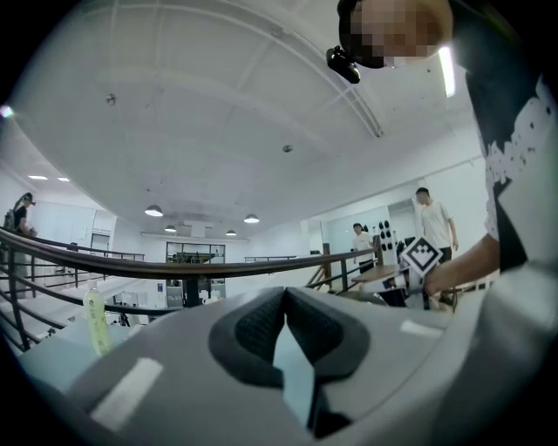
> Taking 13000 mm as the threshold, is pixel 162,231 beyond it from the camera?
no
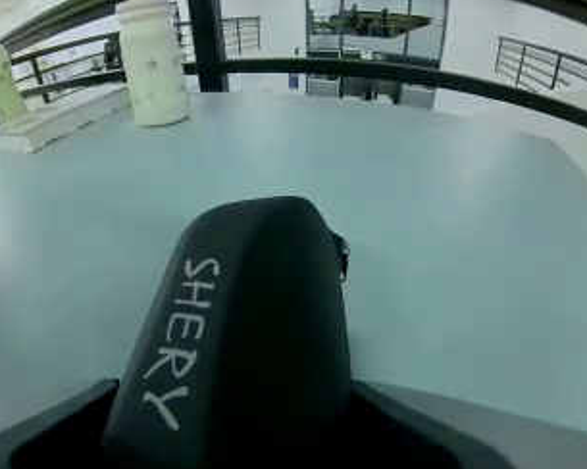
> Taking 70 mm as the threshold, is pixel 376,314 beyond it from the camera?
yes
